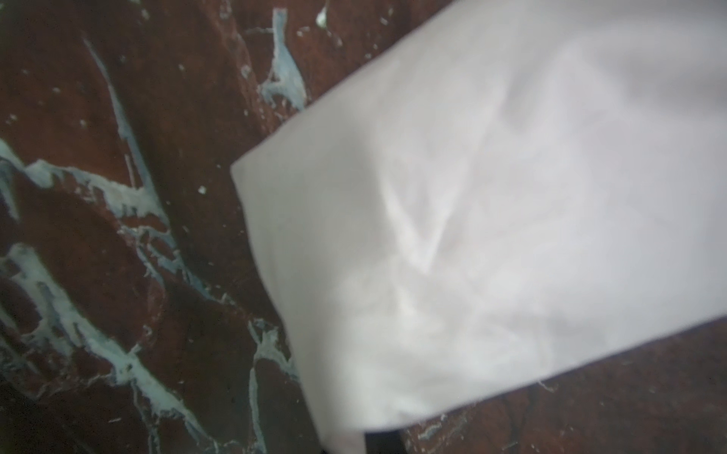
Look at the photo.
The z-distance from the camera to the spot at (248, 51) is three inches.
From where the picture was taken, the spot at (172, 360) is about four inches away.
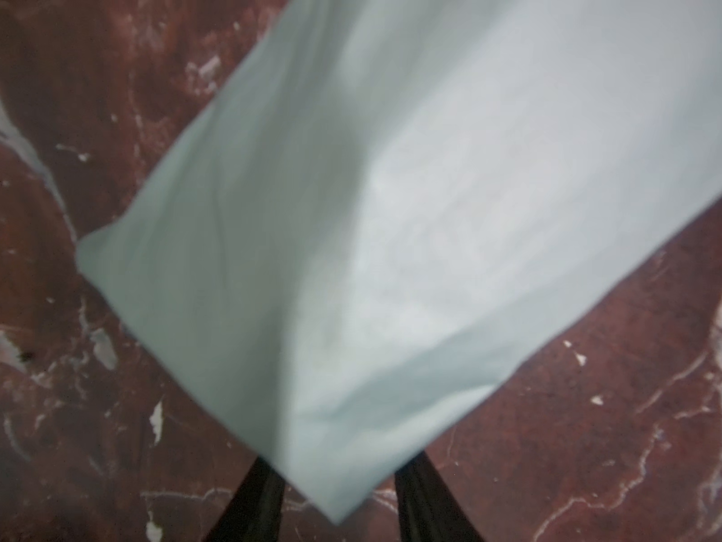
The z-distance from the camera to the spot at (465, 493) is four inches.
From where the picture was taken, the spot at (674, 516) is about four inches away.
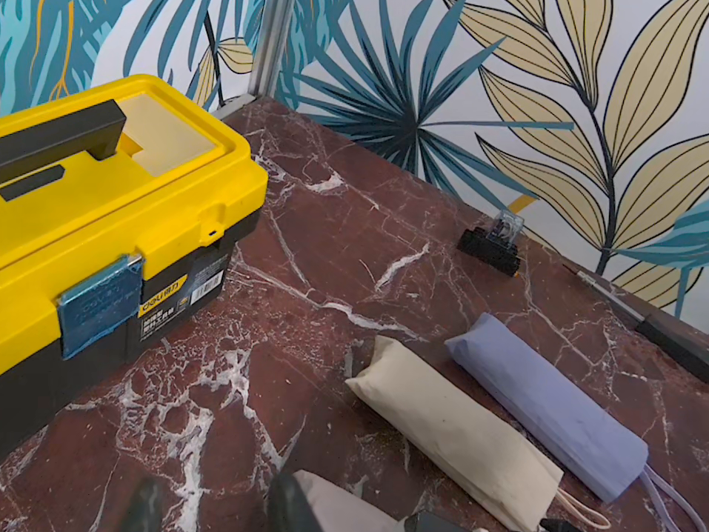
The z-distance from the camera to the spot at (342, 191) is twenty-eight inches.
From where the picture was taken, the spot at (443, 2) is about twenty-eight inches away.
